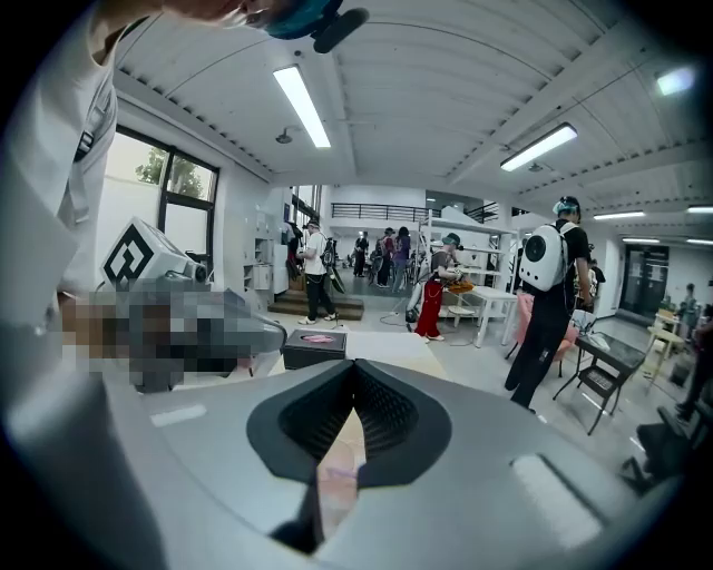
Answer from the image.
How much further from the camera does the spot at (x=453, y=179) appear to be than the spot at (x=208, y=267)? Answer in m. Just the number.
0.36

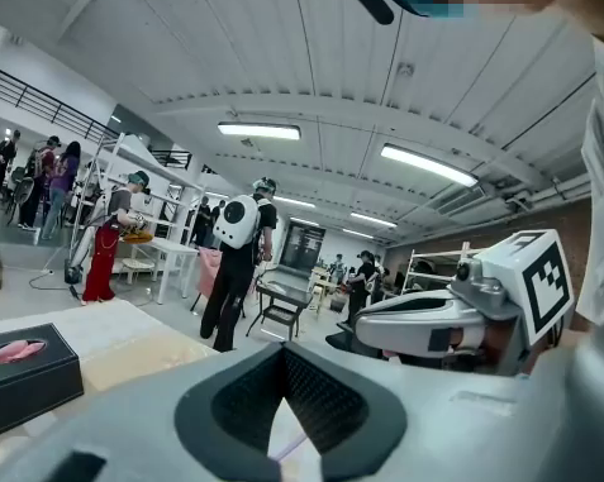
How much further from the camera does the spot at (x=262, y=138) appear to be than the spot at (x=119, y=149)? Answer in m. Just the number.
1.34

